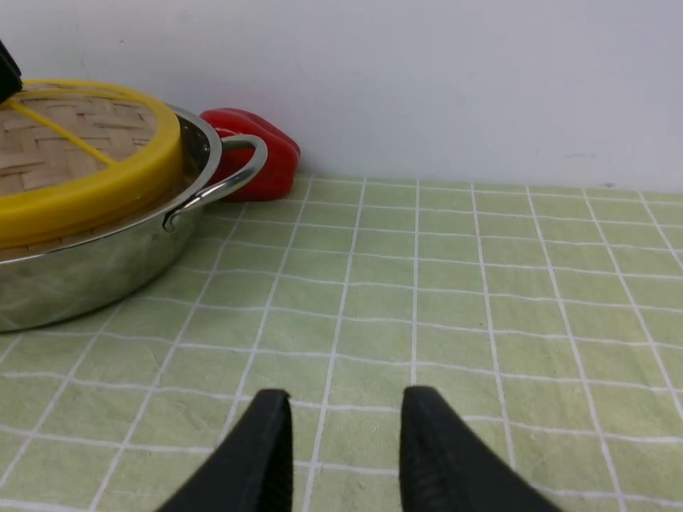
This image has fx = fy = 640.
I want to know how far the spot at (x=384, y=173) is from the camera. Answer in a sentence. The depth at the spot at (x=384, y=173) is 58.8 centimetres.
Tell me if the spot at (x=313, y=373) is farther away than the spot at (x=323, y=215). No.
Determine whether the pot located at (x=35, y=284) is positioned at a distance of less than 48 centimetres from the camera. Yes.
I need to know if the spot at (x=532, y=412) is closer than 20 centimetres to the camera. No.
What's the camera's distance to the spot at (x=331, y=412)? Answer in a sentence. The estimated depth of the spot at (x=331, y=412) from the camera is 34.3 centimetres.
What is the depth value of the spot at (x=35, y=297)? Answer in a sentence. The z-distance from the camera to the spot at (x=35, y=297) is 35.1 centimetres.
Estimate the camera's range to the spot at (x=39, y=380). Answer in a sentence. The depth at the spot at (x=39, y=380) is 35.7 centimetres.
